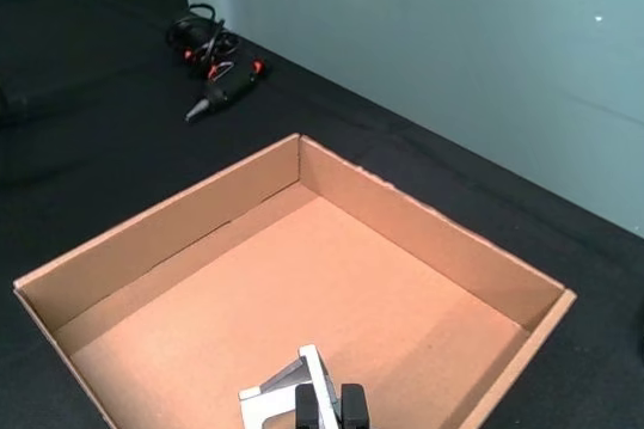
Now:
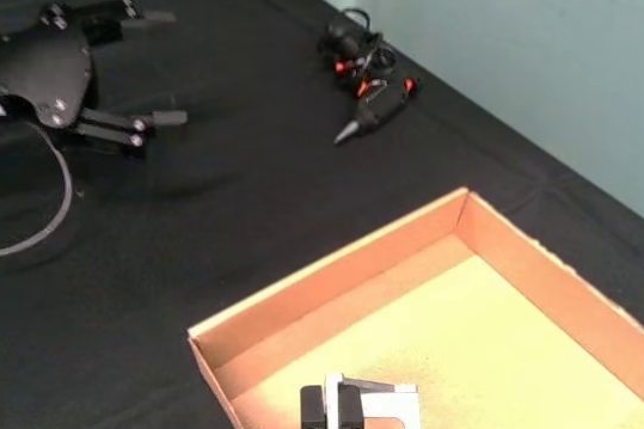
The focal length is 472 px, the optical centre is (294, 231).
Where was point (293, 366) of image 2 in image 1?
[139, 313]
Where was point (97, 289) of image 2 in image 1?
out of view
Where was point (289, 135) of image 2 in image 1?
[143, 120]
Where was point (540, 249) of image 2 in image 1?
[364, 173]
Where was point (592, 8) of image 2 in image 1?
out of view
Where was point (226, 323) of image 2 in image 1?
[56, 272]
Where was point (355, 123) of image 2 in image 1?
[205, 101]
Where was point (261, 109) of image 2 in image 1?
[115, 101]
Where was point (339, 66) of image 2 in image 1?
[188, 53]
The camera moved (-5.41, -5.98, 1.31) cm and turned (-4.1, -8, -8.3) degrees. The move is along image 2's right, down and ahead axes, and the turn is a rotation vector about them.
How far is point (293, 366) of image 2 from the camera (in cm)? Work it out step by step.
In image 1: (139, 313)
Lens distortion: small
Without the rotation = (139, 313) rotated by (4.1, 8, 8.3) degrees = (203, 259)
Parallax in y = 259 - 366 = -107 px
Pixels from centre = 259 - 231 = 28 px
Depth = (focal length * move down - pixels from centre * move ahead) / parallax = (472 * (-5.98) - 28 * 1.31) / (-107) = (-2822.56 - 36.68) / (-107) = -2859.24 / (-107) = 26.7 cm
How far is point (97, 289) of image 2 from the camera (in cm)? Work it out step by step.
In image 1: out of view, so can't triangulate
Depth by eye: about 30.0 cm
